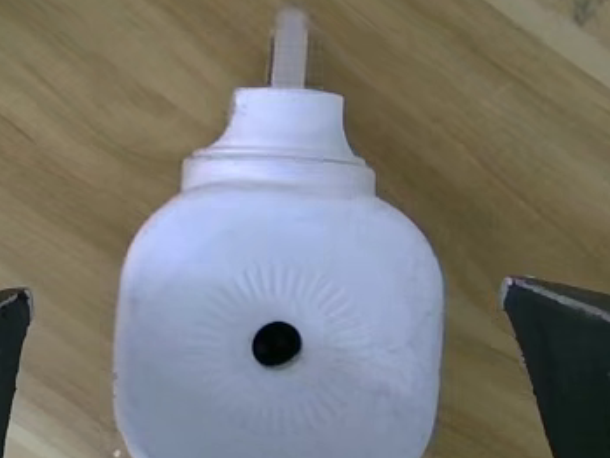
Let me know the depth of the spot at (x=485, y=240). Report lengths in cm.
Answer:
Estimated at 15.4 centimetres.
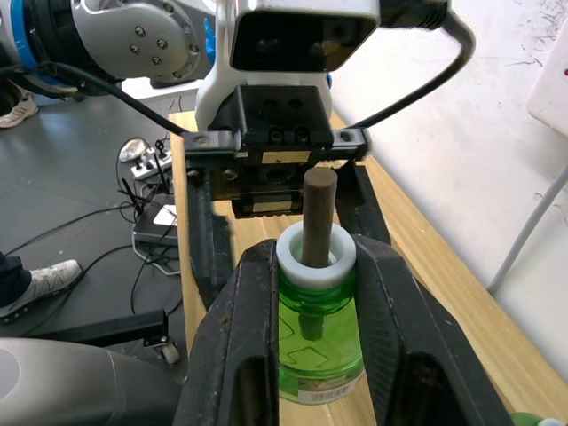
Let me know the depth of the spot at (x=49, y=398). Report lengths in cm.
Answer:
Estimated at 30.2 centimetres.
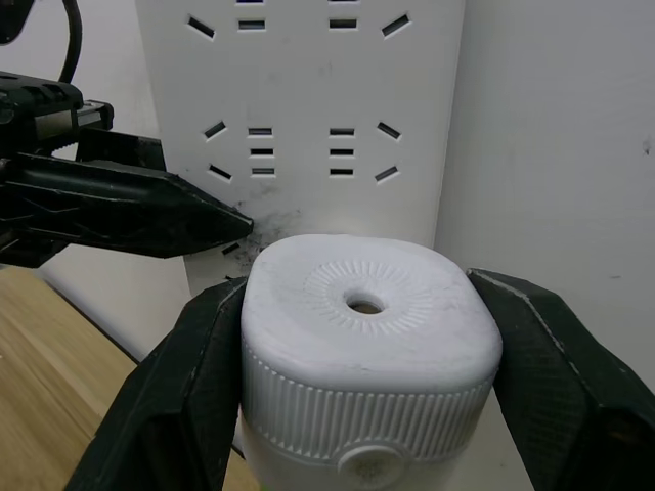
Let me know the depth of the spot at (x=281, y=438). Report lengths in cm.
Answer:
Estimated at 7.5 centimetres.
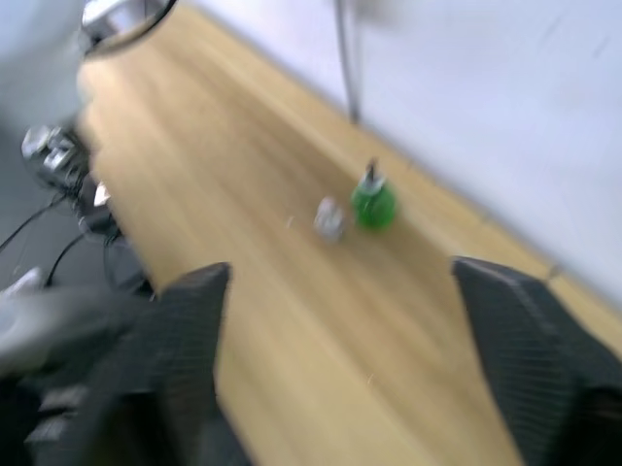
Let me know the depth of the spot at (x=292, y=382). Report lengths in cm.
Answer:
Estimated at 30.7 centimetres.
